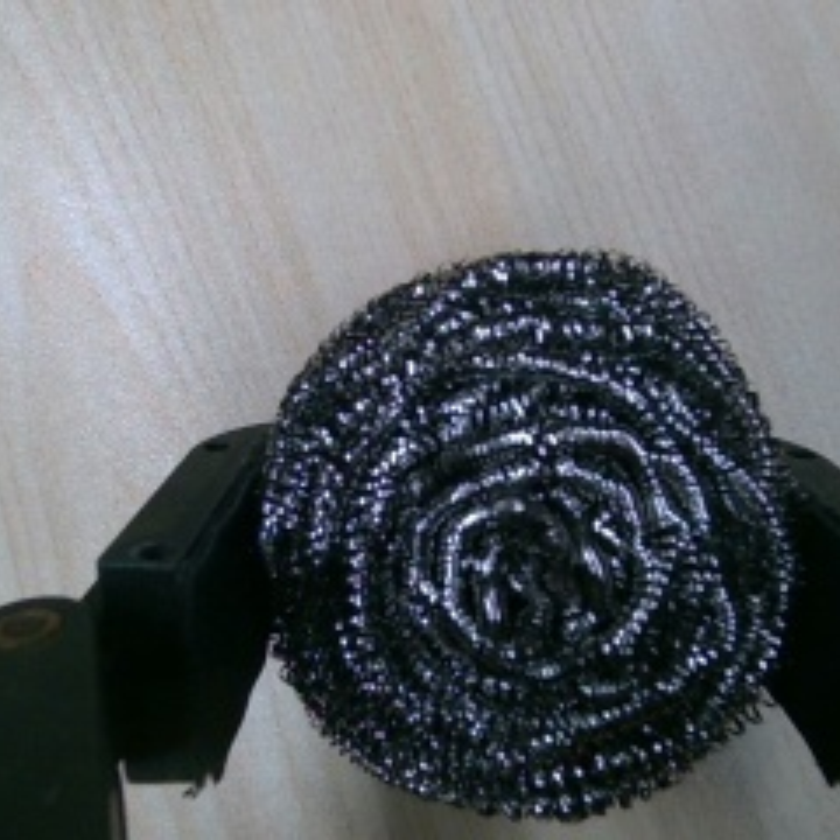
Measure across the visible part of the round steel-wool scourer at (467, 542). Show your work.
True size ≈ 4.8 cm
Edges: (272, 559), (781, 515)
Size in pixels = sqrt((781 - 272)^2 + (559 - 515)^2) = 511 px
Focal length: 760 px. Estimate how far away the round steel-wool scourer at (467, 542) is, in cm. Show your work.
Distance from the camera = focal length * true size / size in pixels = 760 * 4.8 / 511 = 7.1 cm
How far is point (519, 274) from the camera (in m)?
0.069
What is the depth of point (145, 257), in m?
0.114
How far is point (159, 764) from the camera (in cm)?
6.9
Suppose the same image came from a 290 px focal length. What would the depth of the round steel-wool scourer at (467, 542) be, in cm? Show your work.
Distance from the camera = focal length * true size / size in pixels = 290 * 4.8 / 511 = 2.7 cm
